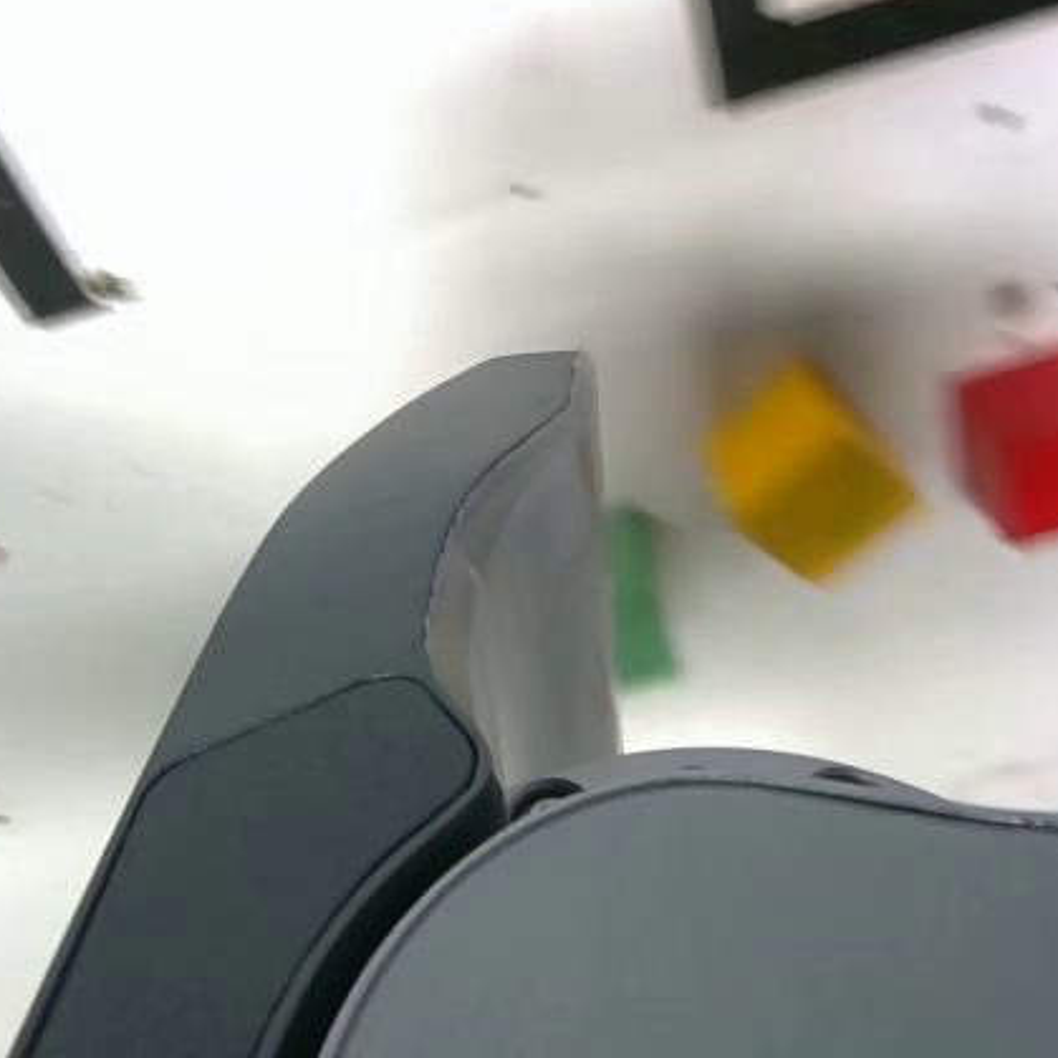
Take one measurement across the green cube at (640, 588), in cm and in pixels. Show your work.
Real span: about 5.6 cm
Edges: (636, 507), (646, 686)
Apparent span = sqrt((646 - 636)^2 + (686 - 507)^2) = 179 px
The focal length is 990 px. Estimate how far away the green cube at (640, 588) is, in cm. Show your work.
Depth = focal length * real span / apparent span = 990 * 5.6 / 179 = 31.0 cm
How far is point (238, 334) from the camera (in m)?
0.270
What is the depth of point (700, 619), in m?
0.346
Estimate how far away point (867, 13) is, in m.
0.239
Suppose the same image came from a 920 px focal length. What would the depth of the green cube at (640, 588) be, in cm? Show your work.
Depth = focal length * real span / apparent span = 920 * 5.6 / 179 = 28.8 cm
